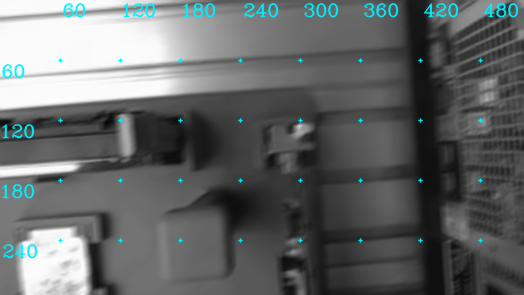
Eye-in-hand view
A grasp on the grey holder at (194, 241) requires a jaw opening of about 1.2 inches.
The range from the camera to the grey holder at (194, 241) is 8.9 inches.
